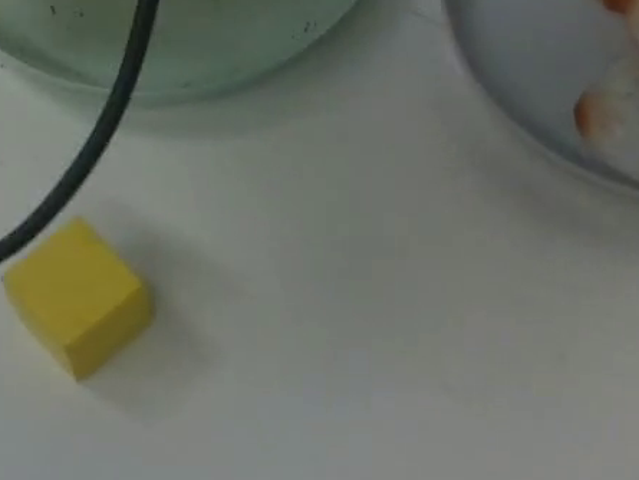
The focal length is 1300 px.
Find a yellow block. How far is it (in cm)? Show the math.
Location: (78, 291)
Opposite edges: (34, 249), (123, 347)
Size in pixels = sqrt((123 - 34)**2 + (347 - 249)**2) = 132 px
Real size ~ 4.6 cm
Depth = focal length * real size / size in pixels = 1300 * 4.6 / 132 = 45.3 cm
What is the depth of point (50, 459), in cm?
44.5
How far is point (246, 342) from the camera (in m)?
0.457
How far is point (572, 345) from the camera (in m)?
0.450
